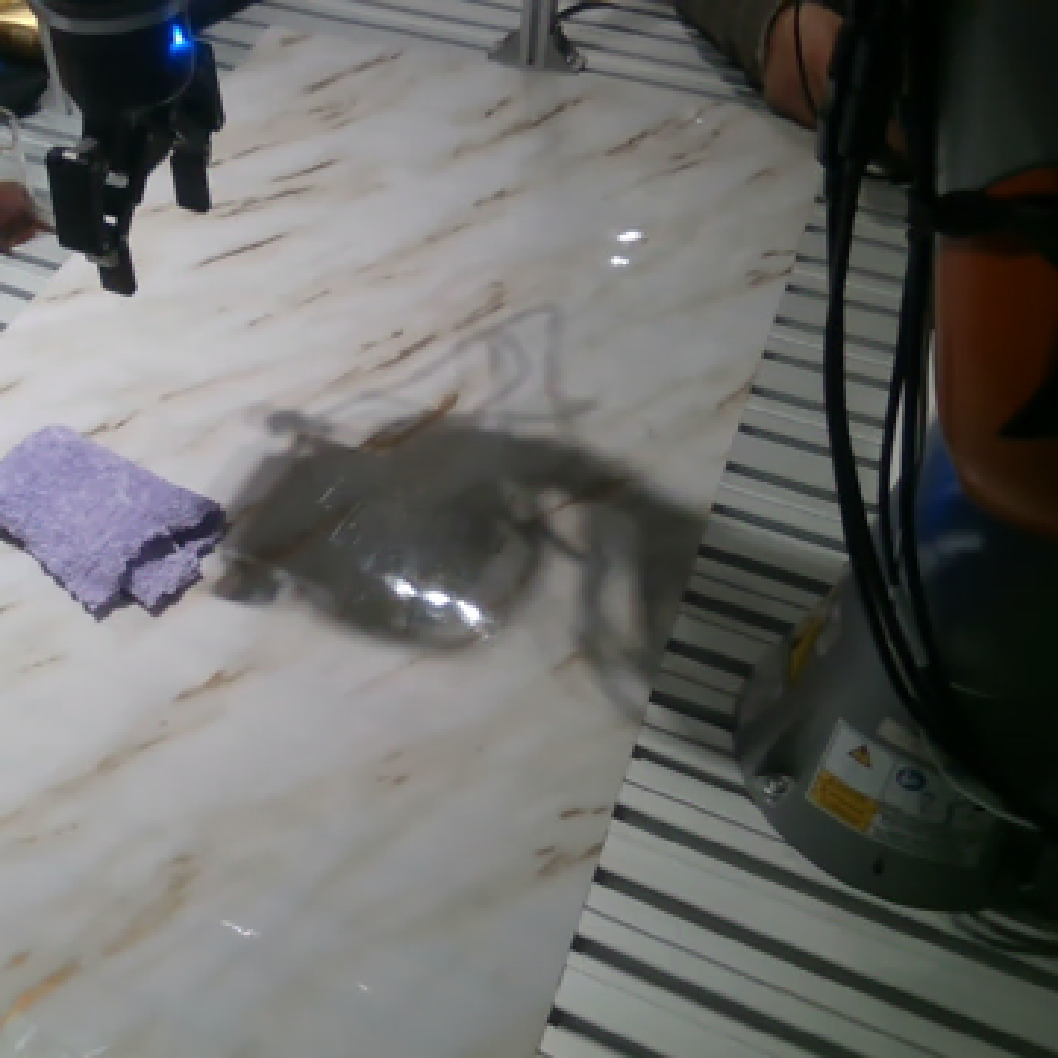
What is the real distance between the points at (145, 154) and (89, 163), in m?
0.045
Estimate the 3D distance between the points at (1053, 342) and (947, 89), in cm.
10.0
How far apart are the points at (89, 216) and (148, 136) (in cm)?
5.8
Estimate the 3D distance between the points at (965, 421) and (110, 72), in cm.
45.4
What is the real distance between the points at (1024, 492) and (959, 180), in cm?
12.0
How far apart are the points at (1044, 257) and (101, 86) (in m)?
0.466
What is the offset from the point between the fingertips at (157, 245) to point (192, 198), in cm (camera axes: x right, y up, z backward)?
2.0, 3.4, -1.8
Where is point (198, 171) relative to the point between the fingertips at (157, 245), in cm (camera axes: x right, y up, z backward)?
2.6, 4.6, 0.0
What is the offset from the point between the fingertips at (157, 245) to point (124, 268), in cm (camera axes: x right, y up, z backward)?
-1.3, -2.3, 4.6
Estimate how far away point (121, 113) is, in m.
0.729
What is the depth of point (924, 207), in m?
0.519
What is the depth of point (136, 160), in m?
0.760
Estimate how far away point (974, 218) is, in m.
0.495
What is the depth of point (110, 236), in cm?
77.1
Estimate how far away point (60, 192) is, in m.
0.741
